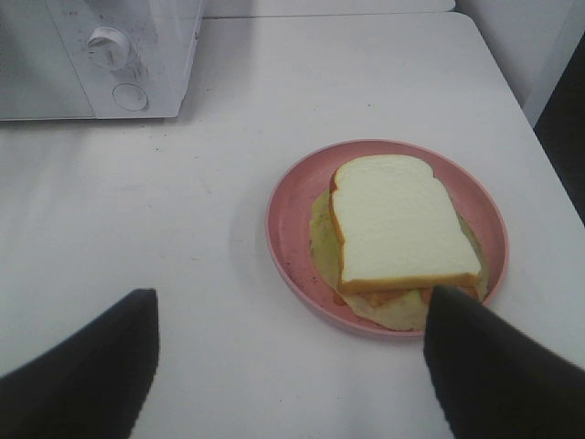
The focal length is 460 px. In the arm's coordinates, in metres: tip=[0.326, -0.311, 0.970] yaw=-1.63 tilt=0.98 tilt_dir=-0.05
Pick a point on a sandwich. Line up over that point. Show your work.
Sandwich: at (399, 236)
Spot straight below the gripper: below the picture
Gap right in the picture ≈ 0.089 m
Gap up in the picture ≈ 0.144 m
Picture right, in the arm's axes = (cos(yaw), sin(yaw)) = (cos(-1.63), sin(-1.63)) = (-0.059, -0.998)
Picture up, in the arm's axes = (-sin(yaw), cos(yaw)) = (0.998, -0.059)
Move = gap right * picture right + gap up * picture up = 0.089 * (-0.059, -0.998) + 0.144 * (0.998, -0.059) = (0.138, -0.097) m
New position = tip + move = (0.326, -0.311) + (0.138, -0.097) = (0.464, -0.408) m
Distance to move = sqrt(0.138^2 + (-0.097)^2) = 0.169 m
Lined up to begin with (within 0.02 m)? 0.169 >= 0.02, so no
